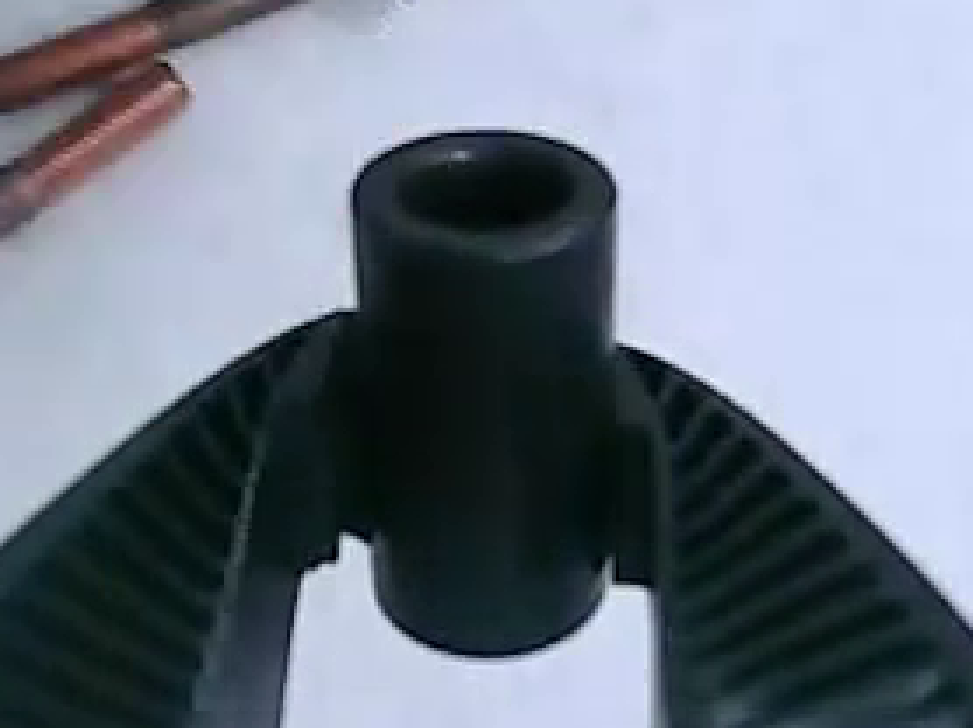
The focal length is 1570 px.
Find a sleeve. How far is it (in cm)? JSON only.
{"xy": [484, 260], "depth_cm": 11.5}
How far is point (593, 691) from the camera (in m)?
0.24
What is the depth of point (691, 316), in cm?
25.5
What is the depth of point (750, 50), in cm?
26.9
